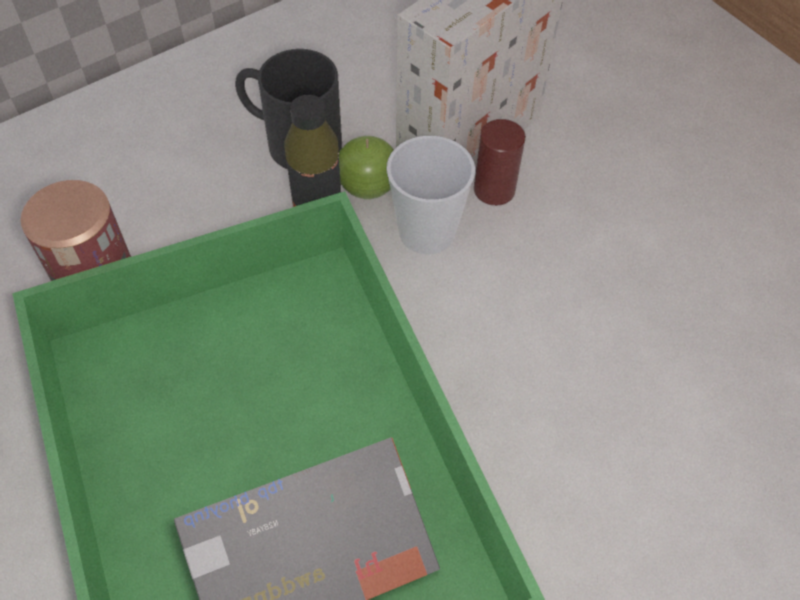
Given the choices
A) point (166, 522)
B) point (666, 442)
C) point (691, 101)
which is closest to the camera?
point (166, 522)

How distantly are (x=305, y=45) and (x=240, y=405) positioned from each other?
1.527 feet

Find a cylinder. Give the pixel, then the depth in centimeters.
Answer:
(499, 161), 85.1 centimeters

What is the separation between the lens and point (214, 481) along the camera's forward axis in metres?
0.740

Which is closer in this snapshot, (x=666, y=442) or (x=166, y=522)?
(x=166, y=522)

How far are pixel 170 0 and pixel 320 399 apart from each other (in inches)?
26.38

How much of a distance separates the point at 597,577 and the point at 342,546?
213mm

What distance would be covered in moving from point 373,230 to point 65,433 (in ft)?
1.128

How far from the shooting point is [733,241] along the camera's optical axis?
0.887 meters

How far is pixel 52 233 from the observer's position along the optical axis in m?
0.744

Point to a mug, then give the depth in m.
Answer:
(287, 85), 0.922 m

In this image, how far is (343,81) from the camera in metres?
1.003

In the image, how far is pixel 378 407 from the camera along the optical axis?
779 mm

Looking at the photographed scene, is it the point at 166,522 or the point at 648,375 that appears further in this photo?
the point at 648,375

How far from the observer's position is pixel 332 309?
0.833 metres

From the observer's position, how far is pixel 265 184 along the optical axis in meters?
0.919

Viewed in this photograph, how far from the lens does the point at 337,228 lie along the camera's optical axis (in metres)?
0.845

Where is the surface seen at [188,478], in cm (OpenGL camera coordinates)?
(-17.6, -14.8, -74.1)

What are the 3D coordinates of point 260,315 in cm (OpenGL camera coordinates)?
(-13.0, -1.4, -82.9)
